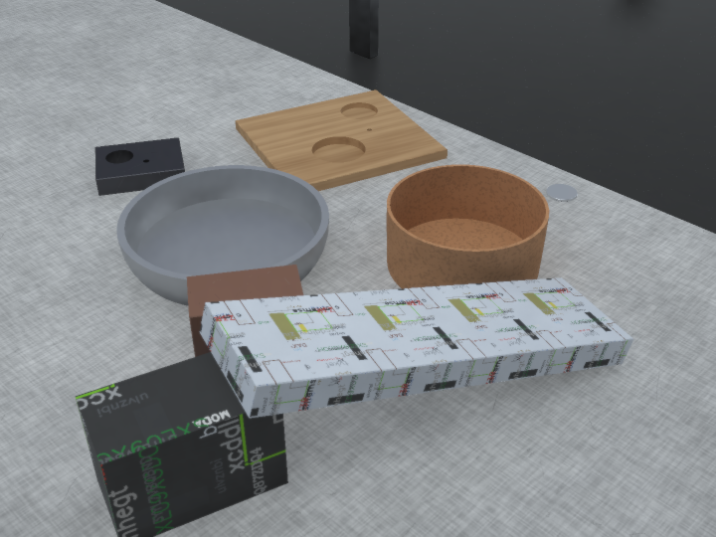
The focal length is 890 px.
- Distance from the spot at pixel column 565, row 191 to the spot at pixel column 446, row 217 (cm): 10
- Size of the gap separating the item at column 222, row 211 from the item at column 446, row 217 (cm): 4
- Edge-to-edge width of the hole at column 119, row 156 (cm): 2
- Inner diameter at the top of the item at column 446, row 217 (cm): 10
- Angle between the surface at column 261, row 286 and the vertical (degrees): 90
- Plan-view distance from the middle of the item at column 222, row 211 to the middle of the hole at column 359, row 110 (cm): 22
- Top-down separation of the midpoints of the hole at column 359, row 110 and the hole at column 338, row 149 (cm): 7
